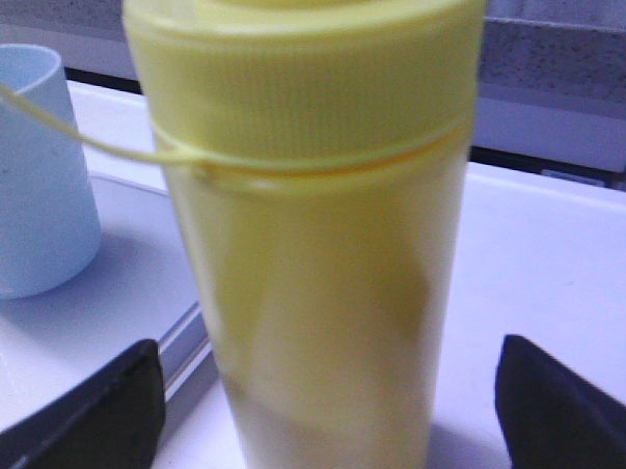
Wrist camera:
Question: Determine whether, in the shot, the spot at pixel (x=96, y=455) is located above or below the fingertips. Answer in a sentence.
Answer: In the shot, the spot at pixel (x=96, y=455) is below the fingertips.

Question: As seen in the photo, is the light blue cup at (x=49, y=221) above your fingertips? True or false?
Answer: True.

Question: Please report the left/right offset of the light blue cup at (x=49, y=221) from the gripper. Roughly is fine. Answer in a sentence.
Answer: With respect to the gripper tips, the lateral displacement of the light blue cup at (x=49, y=221) is 11 cm to the left.

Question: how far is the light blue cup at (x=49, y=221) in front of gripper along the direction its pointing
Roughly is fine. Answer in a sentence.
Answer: The forward distance from the fingertips along the approach axis to the light blue cup at (x=49, y=221) is 9 cm.

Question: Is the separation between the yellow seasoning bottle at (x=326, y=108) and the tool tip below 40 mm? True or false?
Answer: false

